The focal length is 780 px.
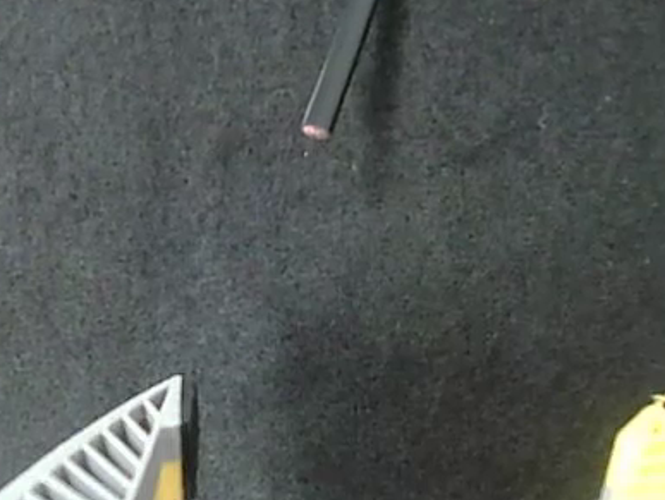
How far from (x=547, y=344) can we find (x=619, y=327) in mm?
11

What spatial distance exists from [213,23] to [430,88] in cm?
4.4

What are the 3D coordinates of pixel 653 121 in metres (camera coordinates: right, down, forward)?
(0.052, -0.021, 0.138)

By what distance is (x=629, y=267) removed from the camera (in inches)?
5.35

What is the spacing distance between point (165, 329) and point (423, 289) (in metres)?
0.049

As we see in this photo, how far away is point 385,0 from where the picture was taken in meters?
0.148

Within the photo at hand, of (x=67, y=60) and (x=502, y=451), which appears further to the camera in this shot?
(x=67, y=60)

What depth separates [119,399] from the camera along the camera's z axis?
0.484 ft

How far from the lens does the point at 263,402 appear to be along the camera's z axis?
14.3 cm

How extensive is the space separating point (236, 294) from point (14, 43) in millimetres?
73

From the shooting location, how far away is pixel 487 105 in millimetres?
143

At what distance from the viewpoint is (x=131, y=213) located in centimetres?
15.2

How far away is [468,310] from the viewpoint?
139 millimetres

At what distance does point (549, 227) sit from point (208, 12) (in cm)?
7.6

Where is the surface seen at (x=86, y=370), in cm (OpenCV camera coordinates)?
(-4.8, 2.4, 15.0)

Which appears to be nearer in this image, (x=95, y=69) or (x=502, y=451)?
(x=502, y=451)

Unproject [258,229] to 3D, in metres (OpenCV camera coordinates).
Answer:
(-0.014, -0.004, 0.147)

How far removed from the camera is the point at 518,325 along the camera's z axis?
0.451ft

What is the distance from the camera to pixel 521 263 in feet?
0.455
